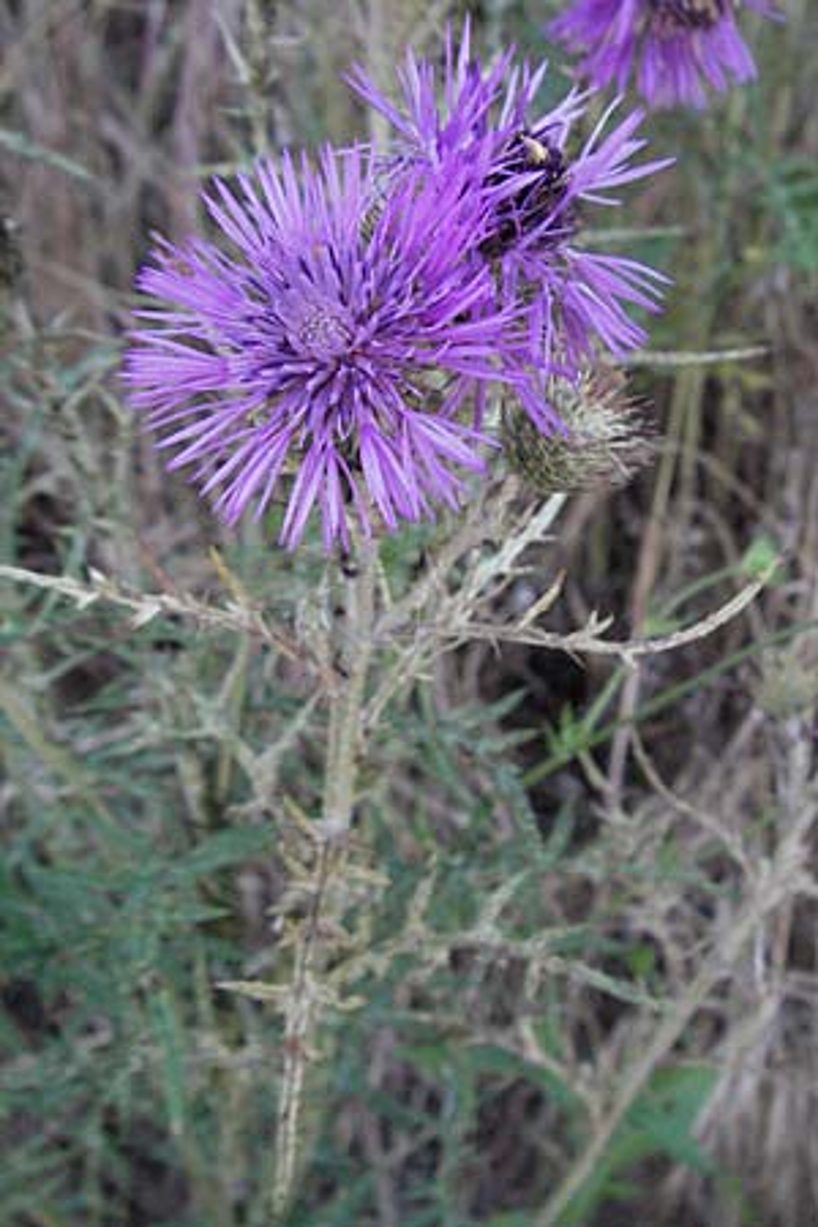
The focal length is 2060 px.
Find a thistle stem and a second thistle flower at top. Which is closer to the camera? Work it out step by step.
Thistle stem: at (328, 862), depth ≈ 28.2 cm
Second thistle flower at top: at (530, 200), depth ≈ 25.2 cm
Comparison: 25.2 < 28.2
Closer to the camera: second thistle flower at top
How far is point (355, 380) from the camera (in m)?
0.25
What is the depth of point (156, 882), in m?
0.32
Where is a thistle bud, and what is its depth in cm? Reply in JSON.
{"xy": [582, 440], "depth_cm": 25.5}
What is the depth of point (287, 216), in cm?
26.0
